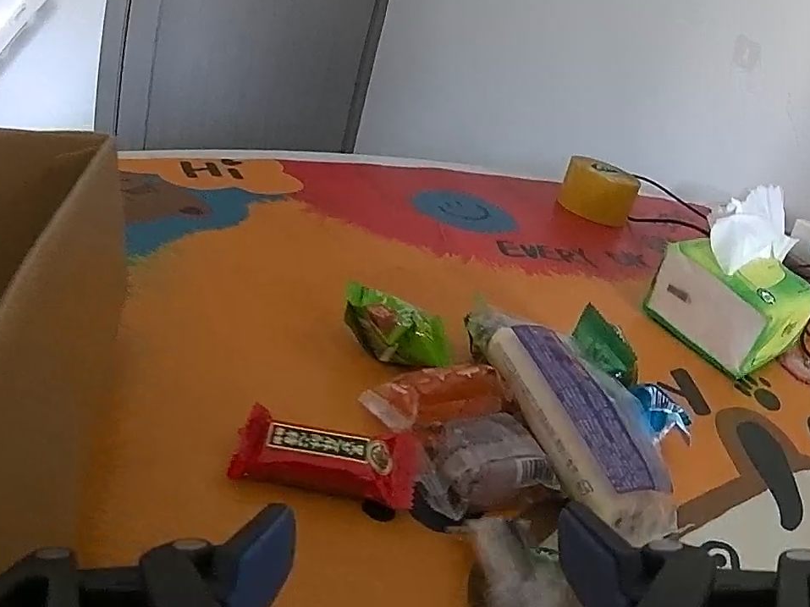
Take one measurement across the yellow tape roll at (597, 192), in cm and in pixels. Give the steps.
Real size: about 7.5 cm
Edge pixels: (564, 178), (632, 205)
Size in the image = sqrt((632 - 564)^2 + (205 - 178)^2) = 73 px
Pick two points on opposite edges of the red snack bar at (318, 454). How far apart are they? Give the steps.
Real size: about 7.0 cm
Edge pixels: (238, 439), (416, 474)
Size in the image = sqrt((416 - 238)^2 + (474 - 439)^2) = 181 px
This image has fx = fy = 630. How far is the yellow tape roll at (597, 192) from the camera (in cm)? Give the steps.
Distance from the camera = focal length * real size / size in the image = 630 * 7.5 / 73 = 64.7 cm
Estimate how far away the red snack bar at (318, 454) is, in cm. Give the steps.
Distance from the camera = focal length * real size / size in the image = 630 * 7.0 / 181 = 24.4 cm
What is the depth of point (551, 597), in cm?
20.3
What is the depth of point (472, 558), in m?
0.232
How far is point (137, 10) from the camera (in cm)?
144.8
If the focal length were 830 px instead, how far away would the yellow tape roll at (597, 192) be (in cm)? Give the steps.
Distance from the camera = focal length * real size / size in the image = 830 * 7.5 / 73 = 85.3 cm
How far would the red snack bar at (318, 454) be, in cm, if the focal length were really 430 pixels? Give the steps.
Distance from the camera = focal length * real size / size in the image = 430 * 7.0 / 181 = 16.6 cm
